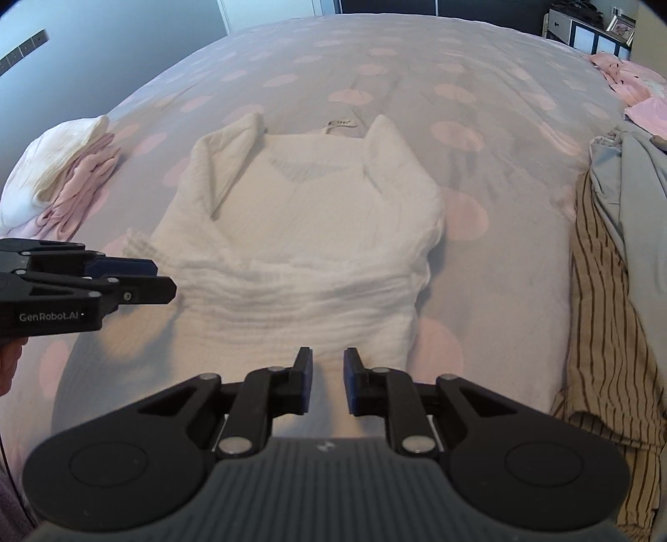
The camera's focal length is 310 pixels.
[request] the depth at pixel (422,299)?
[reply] 23.0 centimetres
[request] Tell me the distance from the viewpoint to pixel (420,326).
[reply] 21.9 centimetres
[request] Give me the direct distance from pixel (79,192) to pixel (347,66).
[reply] 54.6 centimetres
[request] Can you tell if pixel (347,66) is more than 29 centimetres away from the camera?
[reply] yes
